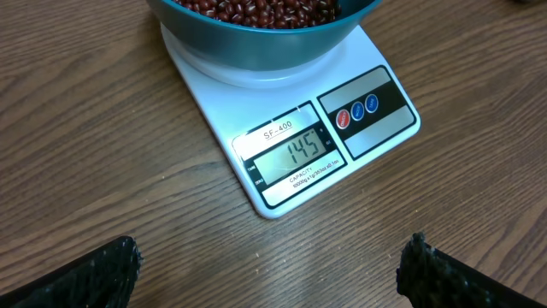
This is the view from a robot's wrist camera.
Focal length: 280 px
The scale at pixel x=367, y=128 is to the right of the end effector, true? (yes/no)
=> yes
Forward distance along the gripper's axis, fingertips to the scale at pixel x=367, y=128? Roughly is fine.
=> 13cm
